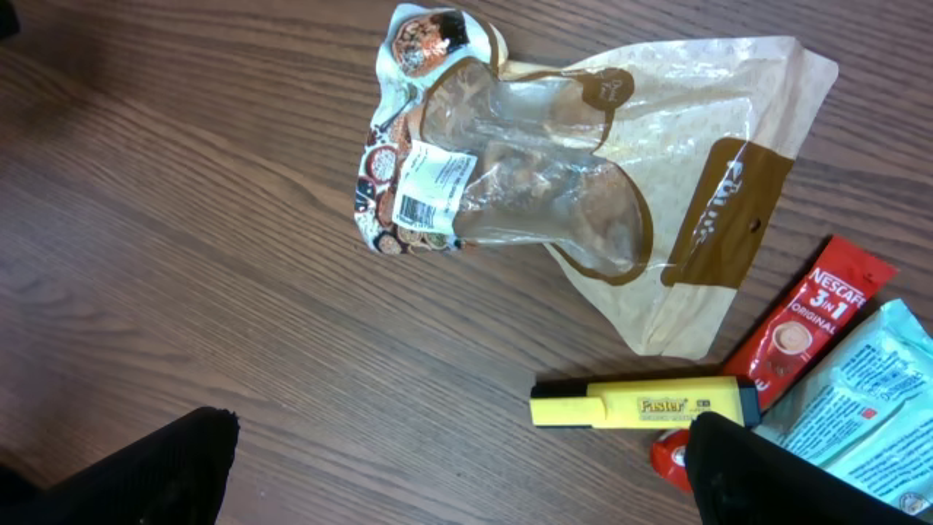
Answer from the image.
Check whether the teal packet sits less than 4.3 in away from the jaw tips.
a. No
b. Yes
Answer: a
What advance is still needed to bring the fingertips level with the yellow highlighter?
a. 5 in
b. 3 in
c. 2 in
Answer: a
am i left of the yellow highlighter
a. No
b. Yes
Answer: b
